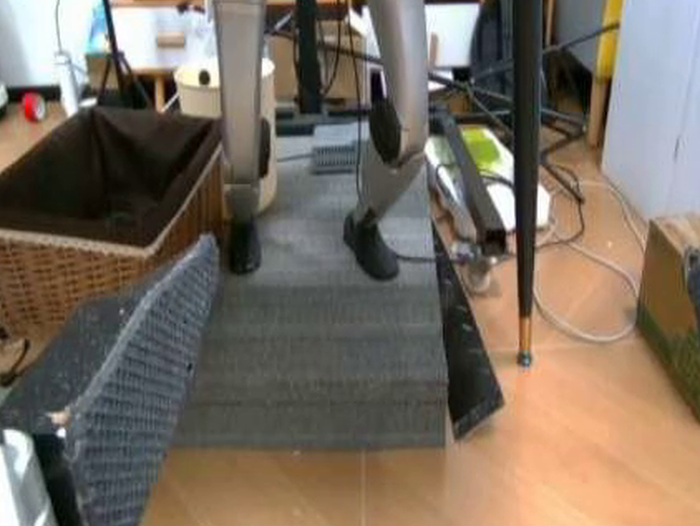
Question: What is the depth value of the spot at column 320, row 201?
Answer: ~1.48 meters.

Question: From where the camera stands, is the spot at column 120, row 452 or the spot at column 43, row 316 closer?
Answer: The spot at column 120, row 452.

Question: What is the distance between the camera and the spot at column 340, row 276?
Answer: ~1.21 meters.

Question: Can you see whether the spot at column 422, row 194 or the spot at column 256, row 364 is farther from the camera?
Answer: The spot at column 422, row 194.

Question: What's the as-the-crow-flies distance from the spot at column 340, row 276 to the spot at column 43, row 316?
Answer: ~0.58 meters.

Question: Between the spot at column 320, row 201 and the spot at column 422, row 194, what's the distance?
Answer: ~0.28 meters.

